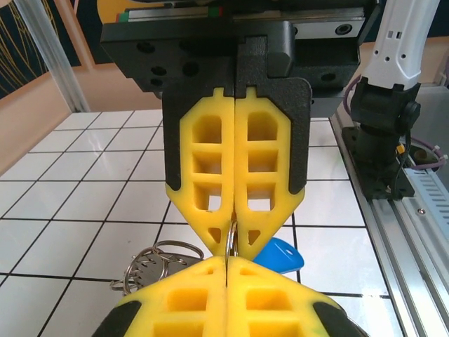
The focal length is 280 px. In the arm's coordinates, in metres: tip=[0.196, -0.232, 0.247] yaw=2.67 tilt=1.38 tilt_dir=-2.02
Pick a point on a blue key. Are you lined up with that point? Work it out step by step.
Blue key: pixel (280, 255)
Where the gripper would land, going straight down: below the image
Offset right in the image ≈ 0.023 m
Offset up in the image ≈ 0.027 m
Image right, in the arm's axes = (cos(yaw), sin(yaw)) = (cos(2.67), sin(2.67)) = (-0.891, 0.454)
Image up, in the arm's axes = (-sin(yaw), cos(yaw)) = (-0.454, -0.891)
Move = offset right × image right + offset up × image up = 0.023 × (-0.891, 0.454) + 0.027 × (-0.454, -0.891) = (-0.033, -0.014) m
New position = tip + move = (0.196, -0.232) + (-0.033, -0.014) = (0.163, -0.246) m
Distance to move = √((-0.033)² + (-0.014)²) = 0.036 m
Lined up (within 0.02 m)? 0.036 ≥ 0.02, so no
